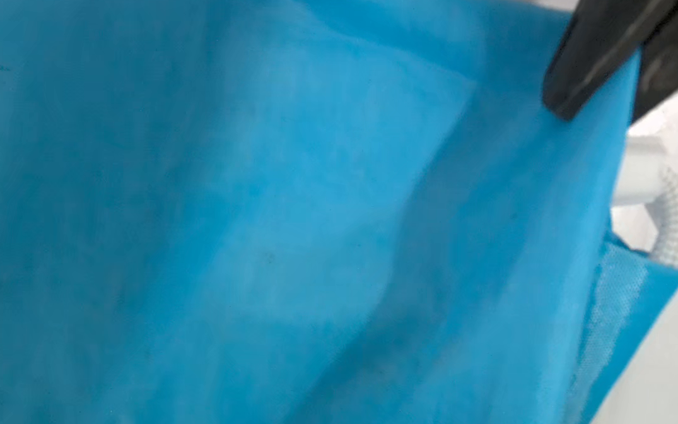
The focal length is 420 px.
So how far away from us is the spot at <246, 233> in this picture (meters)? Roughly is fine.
I'd say 0.12m.
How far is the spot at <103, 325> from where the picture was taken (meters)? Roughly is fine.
I'd say 0.12m.
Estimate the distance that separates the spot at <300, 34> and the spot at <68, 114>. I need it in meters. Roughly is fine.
About 0.06m apart.
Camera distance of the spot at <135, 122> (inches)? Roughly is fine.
The spot at <135, 122> sits about 5in away.
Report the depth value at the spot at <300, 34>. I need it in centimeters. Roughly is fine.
About 11cm.
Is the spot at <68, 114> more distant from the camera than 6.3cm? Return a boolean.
True
